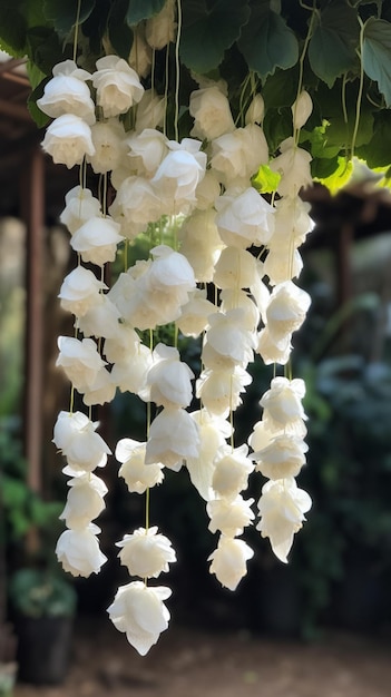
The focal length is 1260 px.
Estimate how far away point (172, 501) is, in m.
5.82
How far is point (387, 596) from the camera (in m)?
5.88
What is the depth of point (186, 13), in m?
2.48
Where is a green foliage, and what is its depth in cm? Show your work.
Position in the image: (41, 594)
Endpoints: (9, 586), (75, 604)
Size in the image = √((75 - 9)² + (604 - 586)²) = 68 px
Actual size ≈ 27.0 cm
Distance = focal length × actual size / size in the image = 1260 × 27.0 / 68 = 500.3 cm
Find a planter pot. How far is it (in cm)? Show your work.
Position in the image: (44, 649)
Endpoints: (40, 684), (46, 617)
Size in the image = √((46 - 40)² + (684 - 617)²) = 67 px
Actual size ≈ 26.7 cm
Distance = focal length × actual size / size in the image = 1260 × 26.7 / 67 = 502.1 cm
